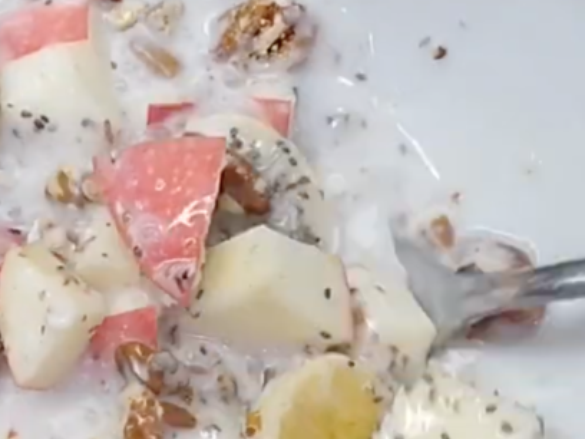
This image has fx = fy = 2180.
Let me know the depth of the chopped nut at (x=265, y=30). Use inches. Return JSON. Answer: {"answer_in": 14.8}
